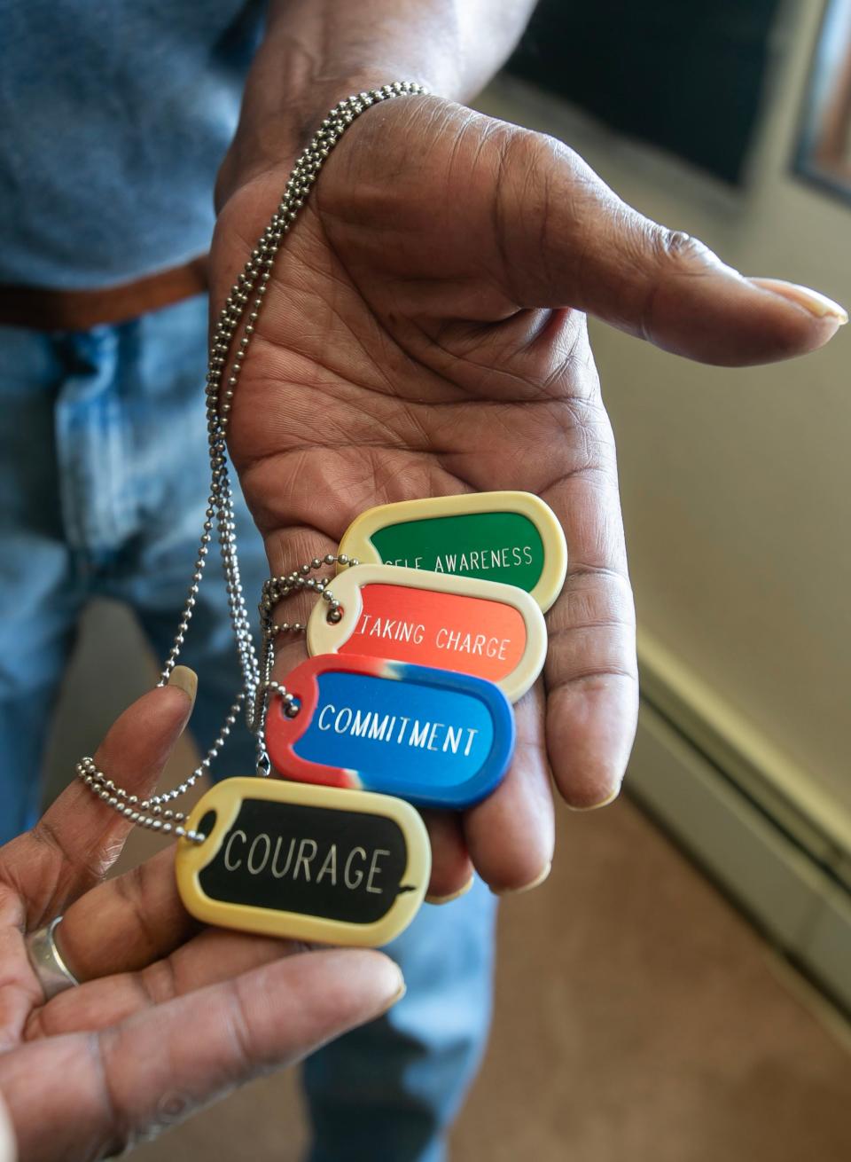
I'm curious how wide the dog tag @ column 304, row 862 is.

1.2 in.

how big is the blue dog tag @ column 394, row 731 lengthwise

2.1 in.

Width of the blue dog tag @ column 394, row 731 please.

1.1 in.

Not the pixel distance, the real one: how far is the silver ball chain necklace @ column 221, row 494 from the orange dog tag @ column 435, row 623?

3.0 in.

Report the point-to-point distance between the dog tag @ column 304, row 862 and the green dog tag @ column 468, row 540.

3.8 in.

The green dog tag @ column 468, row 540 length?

2.1 in.

